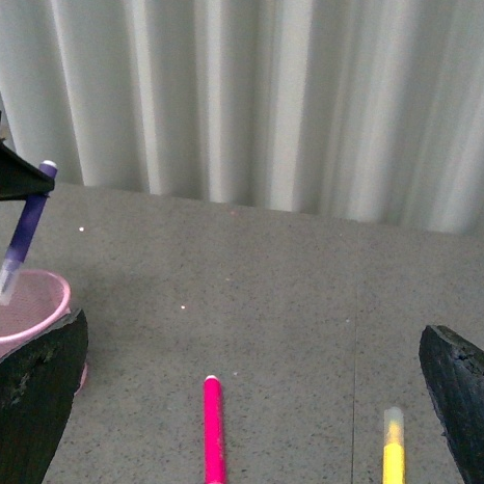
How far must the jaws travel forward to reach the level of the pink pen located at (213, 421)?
14.6 cm.
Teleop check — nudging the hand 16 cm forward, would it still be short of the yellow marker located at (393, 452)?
No.
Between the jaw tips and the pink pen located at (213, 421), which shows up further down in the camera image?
The pink pen located at (213, 421).
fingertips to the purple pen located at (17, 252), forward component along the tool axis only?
22.6 cm.
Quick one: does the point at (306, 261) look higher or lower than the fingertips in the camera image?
Higher.
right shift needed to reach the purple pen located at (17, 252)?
No.
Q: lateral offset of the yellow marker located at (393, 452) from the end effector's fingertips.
12.5 cm to the right.
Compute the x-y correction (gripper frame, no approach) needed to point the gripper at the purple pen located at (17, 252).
18.5 cm to the left, 11.8 cm down.
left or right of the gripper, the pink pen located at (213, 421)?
Left.
